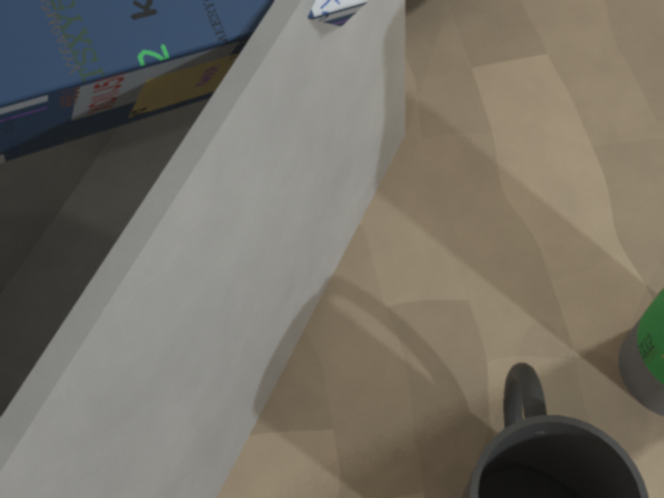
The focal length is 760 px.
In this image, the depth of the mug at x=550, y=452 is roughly 36.7 cm.
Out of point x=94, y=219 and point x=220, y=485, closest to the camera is point x=220, y=485.
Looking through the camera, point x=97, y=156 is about 53.0 cm away.
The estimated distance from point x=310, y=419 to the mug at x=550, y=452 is 13.8 cm.
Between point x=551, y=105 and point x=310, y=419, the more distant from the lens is point x=551, y=105.
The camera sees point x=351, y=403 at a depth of 44.1 cm.
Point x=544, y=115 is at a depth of 51.8 cm.
